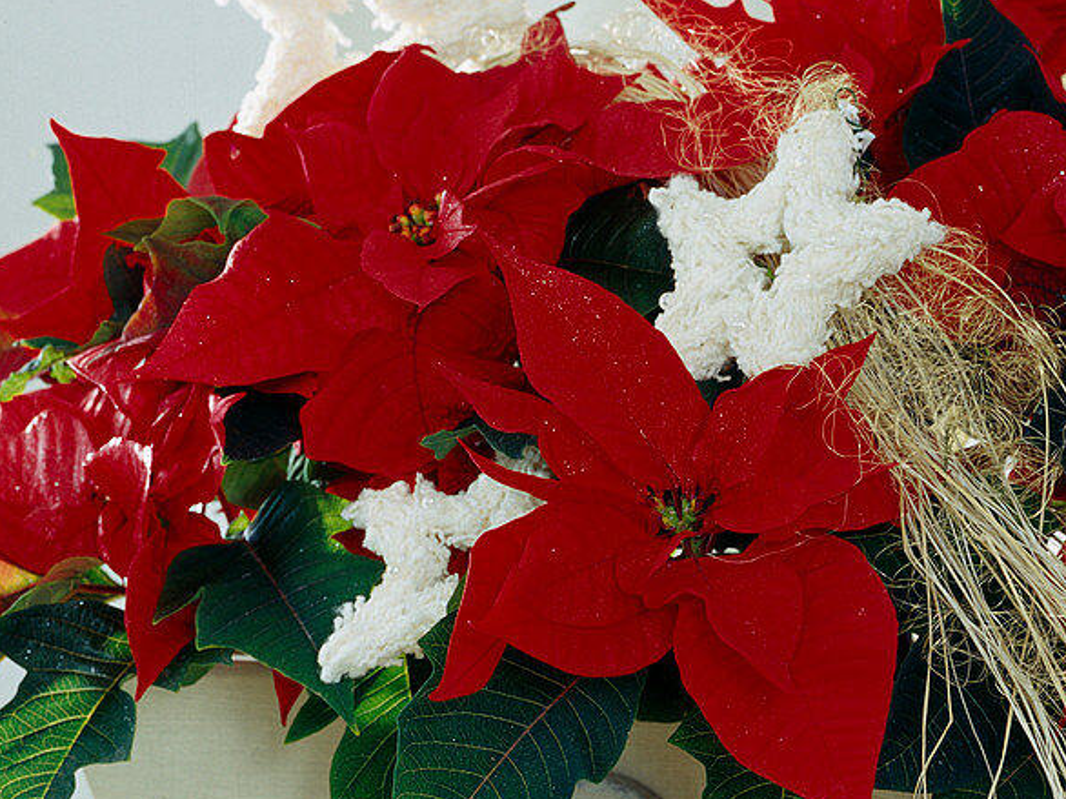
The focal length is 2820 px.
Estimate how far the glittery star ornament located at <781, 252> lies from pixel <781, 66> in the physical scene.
about 0.072 m
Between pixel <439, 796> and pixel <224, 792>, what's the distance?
about 0.114 m
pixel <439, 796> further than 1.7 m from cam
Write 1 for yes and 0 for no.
0
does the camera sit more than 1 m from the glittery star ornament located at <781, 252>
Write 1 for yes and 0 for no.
0
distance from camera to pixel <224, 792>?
about 0.823 m
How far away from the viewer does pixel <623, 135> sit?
about 0.777 m
